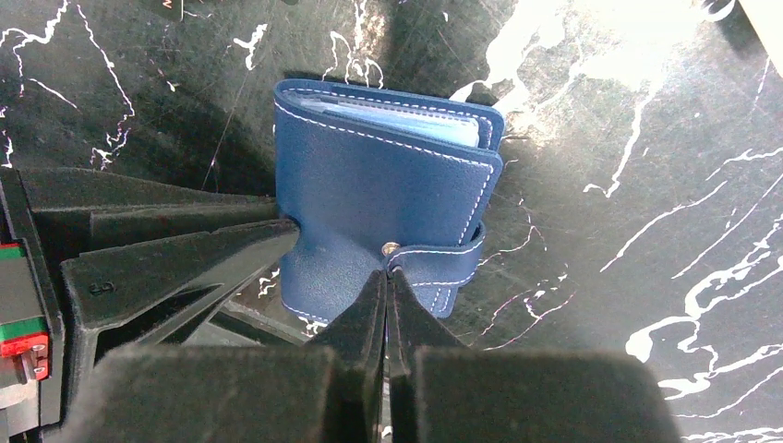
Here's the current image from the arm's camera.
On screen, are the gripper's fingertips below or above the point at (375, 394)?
above
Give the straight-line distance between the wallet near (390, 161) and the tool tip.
0.043 metres
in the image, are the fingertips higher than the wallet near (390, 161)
no
